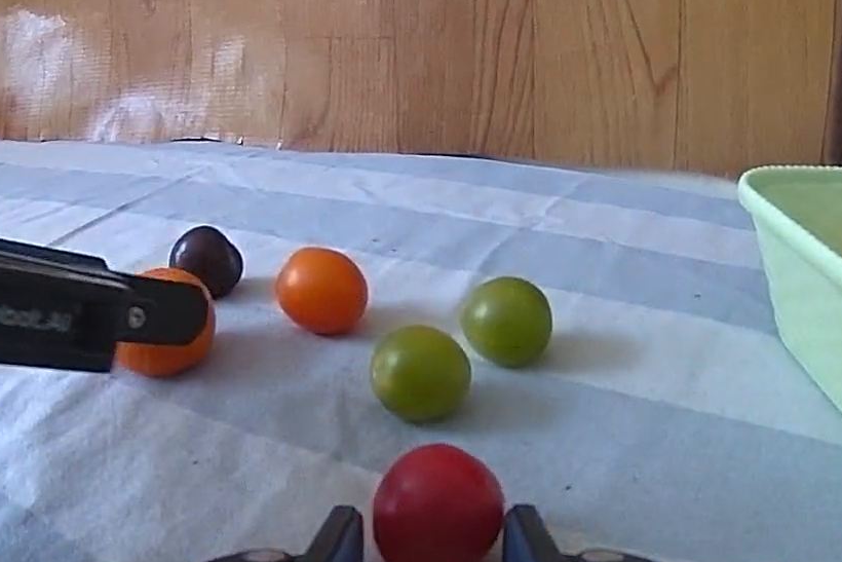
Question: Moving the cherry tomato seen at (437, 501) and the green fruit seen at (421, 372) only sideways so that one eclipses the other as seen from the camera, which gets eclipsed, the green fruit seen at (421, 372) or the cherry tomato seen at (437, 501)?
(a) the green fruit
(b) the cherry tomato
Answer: a

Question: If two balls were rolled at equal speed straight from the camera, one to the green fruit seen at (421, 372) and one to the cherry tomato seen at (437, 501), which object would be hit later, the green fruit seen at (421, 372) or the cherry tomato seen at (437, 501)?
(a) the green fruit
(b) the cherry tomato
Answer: a

